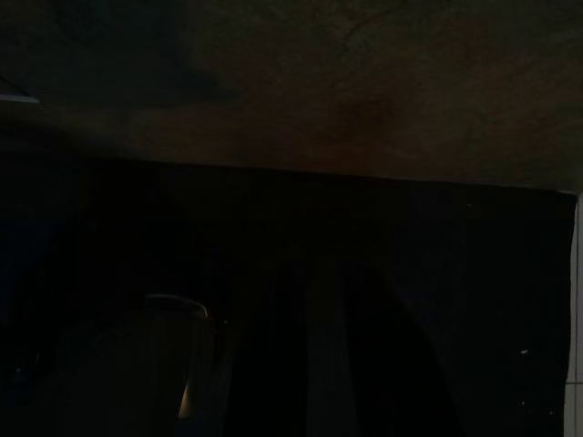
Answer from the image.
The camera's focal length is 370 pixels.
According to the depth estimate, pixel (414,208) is 26.0 inches from the camera.
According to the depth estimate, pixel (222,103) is 13.1 inches from the camera.
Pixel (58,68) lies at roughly 11.1 inches from the camera.
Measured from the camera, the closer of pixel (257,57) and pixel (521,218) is pixel (257,57).
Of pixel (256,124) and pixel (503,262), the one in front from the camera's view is pixel (256,124).
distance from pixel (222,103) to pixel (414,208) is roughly 17.3 inches
